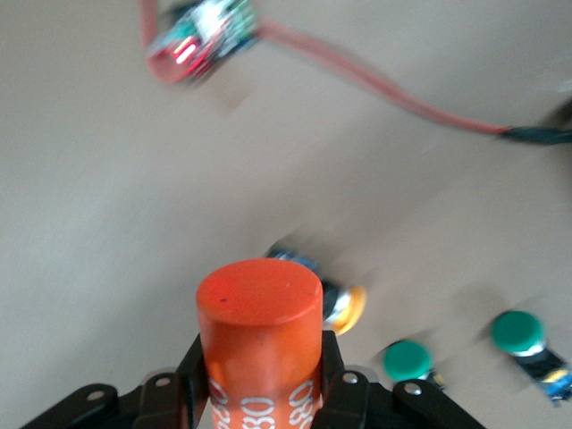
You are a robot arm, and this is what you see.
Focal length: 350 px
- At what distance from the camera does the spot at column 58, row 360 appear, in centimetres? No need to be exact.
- 28 centimetres
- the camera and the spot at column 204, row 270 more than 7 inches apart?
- yes
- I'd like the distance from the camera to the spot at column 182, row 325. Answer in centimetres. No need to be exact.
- 28 centimetres
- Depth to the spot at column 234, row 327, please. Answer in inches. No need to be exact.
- 4 inches
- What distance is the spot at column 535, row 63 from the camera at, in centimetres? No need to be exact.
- 24 centimetres
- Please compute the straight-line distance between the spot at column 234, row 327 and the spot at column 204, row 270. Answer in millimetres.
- 167 millimetres
